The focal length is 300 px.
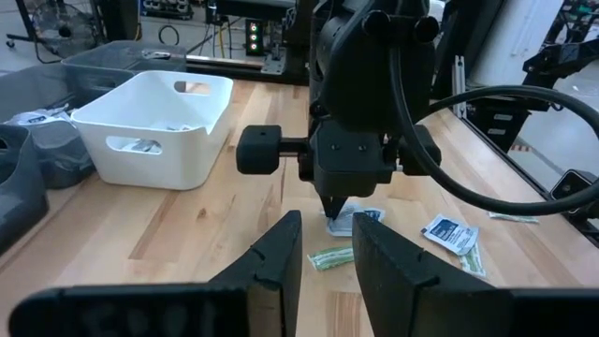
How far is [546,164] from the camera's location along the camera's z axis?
2279mm

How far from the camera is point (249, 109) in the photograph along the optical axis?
0.569 m

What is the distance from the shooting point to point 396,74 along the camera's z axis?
0.489ft

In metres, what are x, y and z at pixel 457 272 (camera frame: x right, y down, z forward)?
(0.033, 0.022, 0.064)

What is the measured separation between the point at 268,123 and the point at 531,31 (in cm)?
325.7

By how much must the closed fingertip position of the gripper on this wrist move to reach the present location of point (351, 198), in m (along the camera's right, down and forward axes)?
(0.050, 0.015, 0.264)

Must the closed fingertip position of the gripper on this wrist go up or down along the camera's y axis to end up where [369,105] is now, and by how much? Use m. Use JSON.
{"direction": "up", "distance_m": 0.054}

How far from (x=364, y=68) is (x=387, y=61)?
12 mm

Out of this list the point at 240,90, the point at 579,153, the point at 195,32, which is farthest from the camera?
the point at 195,32

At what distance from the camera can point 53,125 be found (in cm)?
33.2

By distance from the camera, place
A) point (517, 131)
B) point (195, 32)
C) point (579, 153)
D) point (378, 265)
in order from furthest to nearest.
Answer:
1. point (195, 32)
2. point (579, 153)
3. point (517, 131)
4. point (378, 265)

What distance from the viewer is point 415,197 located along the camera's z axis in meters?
0.389

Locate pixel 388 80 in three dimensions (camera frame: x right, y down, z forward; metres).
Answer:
(0.044, -0.046, 0.155)

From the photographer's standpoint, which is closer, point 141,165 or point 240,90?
point 141,165

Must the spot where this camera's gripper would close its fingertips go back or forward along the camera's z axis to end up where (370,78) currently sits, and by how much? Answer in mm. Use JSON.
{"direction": "forward", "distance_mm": 44}

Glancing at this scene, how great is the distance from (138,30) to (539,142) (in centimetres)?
389.9

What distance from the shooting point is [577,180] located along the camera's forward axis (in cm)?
37.3

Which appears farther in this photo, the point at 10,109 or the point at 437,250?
the point at 10,109

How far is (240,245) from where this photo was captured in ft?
0.975

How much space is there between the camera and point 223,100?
473mm

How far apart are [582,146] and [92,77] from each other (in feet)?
9.085

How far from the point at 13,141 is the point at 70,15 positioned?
3.139m

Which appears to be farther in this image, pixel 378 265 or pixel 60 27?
pixel 60 27

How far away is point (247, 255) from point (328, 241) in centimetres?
25.2

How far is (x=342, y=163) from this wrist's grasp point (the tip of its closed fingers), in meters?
0.113

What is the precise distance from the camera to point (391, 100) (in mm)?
159

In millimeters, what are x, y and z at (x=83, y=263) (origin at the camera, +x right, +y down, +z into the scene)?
(-192, 81, 263)
